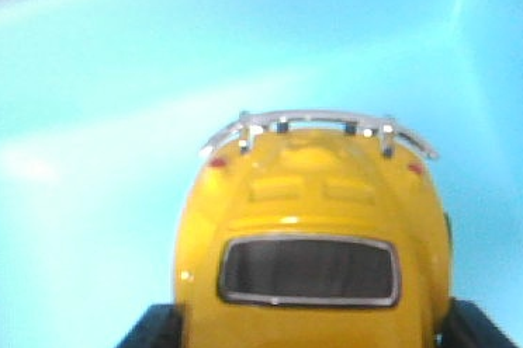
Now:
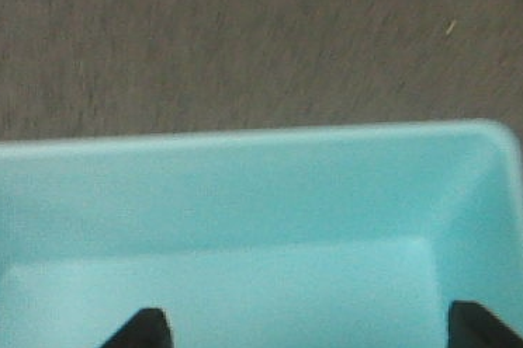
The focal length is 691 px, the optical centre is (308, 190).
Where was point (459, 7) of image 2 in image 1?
out of view
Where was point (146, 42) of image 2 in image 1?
out of view
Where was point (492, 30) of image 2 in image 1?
out of view
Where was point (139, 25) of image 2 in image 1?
out of view
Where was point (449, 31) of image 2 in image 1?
out of view
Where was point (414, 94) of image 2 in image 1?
out of view
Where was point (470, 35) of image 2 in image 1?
out of view
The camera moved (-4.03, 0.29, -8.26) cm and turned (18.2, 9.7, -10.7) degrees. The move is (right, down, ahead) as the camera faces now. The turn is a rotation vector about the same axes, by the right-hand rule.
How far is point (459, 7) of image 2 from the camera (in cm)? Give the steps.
In image 1: out of view, so can't triangulate
Depth ≈ 41.8 cm
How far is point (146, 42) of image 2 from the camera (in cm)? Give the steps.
In image 1: out of view, so can't triangulate
Depth ≈ 39.2 cm
